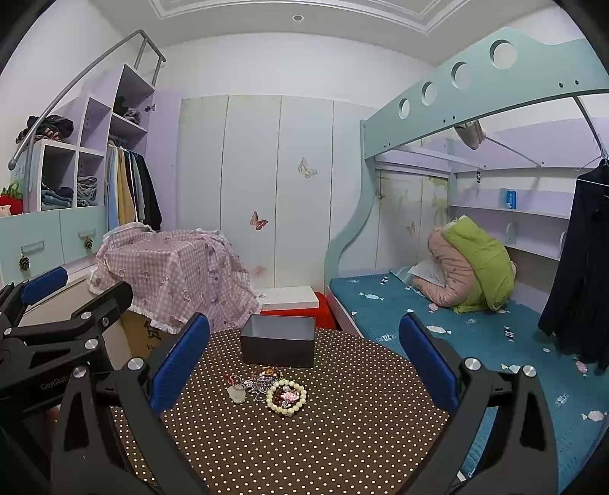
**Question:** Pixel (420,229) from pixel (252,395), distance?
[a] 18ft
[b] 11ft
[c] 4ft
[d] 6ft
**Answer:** d

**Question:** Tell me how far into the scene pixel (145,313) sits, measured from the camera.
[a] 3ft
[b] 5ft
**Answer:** a

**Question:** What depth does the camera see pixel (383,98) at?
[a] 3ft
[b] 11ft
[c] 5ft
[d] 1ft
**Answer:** c

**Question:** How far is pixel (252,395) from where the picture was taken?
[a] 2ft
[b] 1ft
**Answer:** b

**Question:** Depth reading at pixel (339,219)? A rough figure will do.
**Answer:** 6ft

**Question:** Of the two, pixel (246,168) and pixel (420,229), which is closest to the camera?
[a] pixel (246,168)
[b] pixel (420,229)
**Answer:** a

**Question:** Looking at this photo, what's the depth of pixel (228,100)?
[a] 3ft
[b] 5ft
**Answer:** b

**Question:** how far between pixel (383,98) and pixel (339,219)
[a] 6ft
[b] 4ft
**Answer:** b

